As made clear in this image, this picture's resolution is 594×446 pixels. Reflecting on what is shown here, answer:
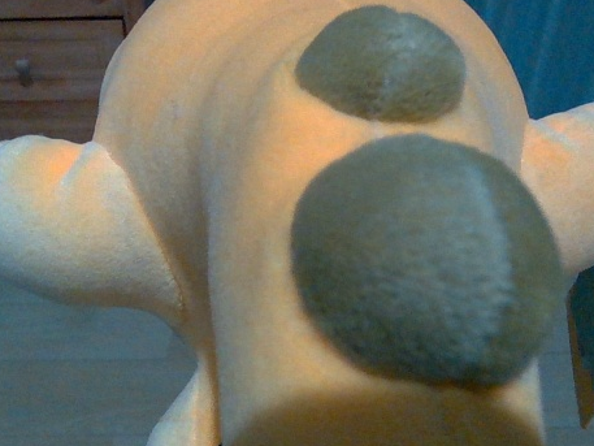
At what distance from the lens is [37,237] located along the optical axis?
112 millimetres

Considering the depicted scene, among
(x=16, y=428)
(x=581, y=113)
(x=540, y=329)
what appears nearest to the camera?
(x=540, y=329)

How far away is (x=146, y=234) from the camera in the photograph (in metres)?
0.11

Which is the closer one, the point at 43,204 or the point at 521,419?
the point at 521,419

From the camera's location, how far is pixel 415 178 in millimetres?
48

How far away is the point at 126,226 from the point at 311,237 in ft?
0.24

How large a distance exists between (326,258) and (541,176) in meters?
0.10

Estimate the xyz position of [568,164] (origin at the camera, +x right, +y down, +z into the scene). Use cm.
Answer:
(6.6, -1.4, 12.7)

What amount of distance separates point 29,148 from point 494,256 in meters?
0.11

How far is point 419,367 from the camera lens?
0.153ft

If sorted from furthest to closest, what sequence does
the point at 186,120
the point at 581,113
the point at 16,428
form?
the point at 16,428 > the point at 581,113 > the point at 186,120

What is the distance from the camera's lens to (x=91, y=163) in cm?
11.7

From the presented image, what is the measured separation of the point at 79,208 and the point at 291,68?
0.07 meters

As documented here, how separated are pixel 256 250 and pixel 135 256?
0.07m

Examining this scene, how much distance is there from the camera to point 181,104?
10.0 centimetres

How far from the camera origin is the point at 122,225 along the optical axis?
4.48 inches

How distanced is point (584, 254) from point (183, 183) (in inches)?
3.91

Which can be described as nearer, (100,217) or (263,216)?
(263,216)

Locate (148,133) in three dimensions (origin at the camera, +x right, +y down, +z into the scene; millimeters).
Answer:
(-32, -19, 108)

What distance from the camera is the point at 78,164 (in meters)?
0.12

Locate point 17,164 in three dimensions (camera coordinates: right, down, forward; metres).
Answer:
(-0.064, -0.013, 0.116)

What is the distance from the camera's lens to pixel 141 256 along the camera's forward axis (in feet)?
0.38
